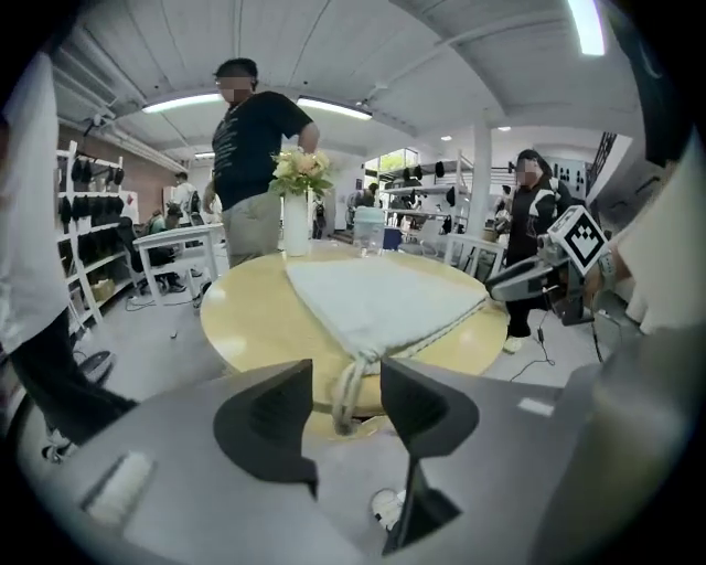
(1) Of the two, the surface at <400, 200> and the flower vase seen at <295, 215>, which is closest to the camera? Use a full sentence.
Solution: Measured from the camera, the closer of the surface at <400, 200> and the flower vase seen at <295, 215> is the flower vase seen at <295, 215>.
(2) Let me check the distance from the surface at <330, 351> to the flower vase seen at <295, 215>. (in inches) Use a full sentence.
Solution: The actual distance between the surface at <330, 351> and the flower vase seen at <295, 215> is close to 15.9 in.
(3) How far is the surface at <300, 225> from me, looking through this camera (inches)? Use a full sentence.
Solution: The distance from the camera to the surface at <300, 225> is 18.1 in.
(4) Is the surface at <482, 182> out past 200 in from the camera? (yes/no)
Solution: No.
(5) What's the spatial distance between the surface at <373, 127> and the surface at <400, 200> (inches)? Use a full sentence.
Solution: distance from the surface at <373, 127> to the surface at <400, 200> is roughly 70.9 in
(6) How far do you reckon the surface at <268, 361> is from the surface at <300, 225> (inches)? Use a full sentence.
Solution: The direct distance between the surface at <268, 361> and the surface at <300, 225> works out to 16.0 in.
